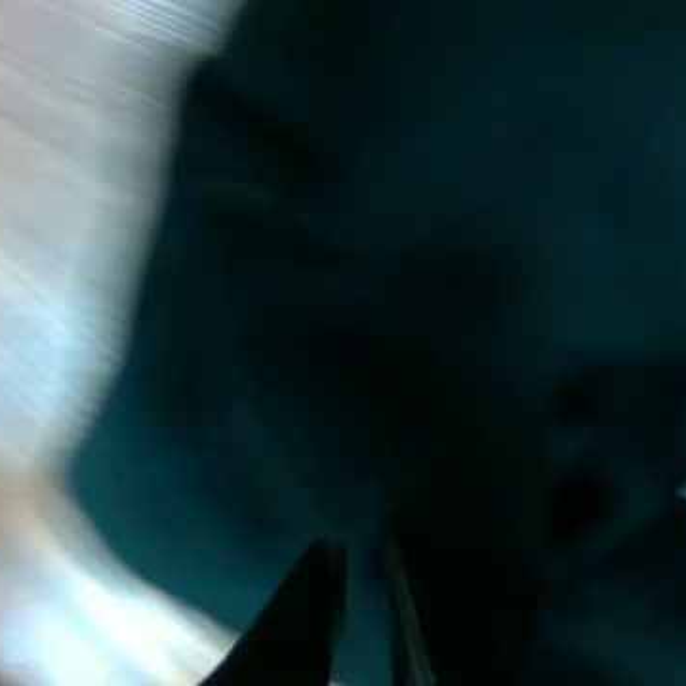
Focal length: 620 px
Query: vertical offset of the black fabric @ [549, 218] from the tool axis in the gripper's frame? [millimeters]
Result: 38 millimetres up
Query: Forward gap along the gripper's pointing direction between gripper tips and the black fabric @ [549, 218]? [millimeters]
Result: ~68 millimetres
Query: how far left-right is the black fabric @ [549, 218] relative to the hand
[millimeters]
Result: 42 millimetres right
